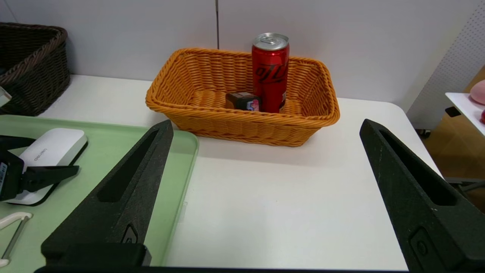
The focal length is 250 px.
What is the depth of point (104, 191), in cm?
8.0
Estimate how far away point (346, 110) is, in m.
0.517
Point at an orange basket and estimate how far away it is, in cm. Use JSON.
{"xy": [202, 73], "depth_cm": 50.5}
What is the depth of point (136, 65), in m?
0.533
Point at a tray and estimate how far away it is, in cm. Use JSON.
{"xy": [111, 138], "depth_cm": 42.0}
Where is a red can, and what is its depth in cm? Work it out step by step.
Position in the image: (270, 44)
Endpoints: (253, 72), (287, 72)
Span in the image = 287 − 253 = 34 px
True span ≈ 5.2 cm
Distance from the camera = focal length × true span ÷ span in the image = 250 × 5.2 ÷ 34 = 38.2 cm
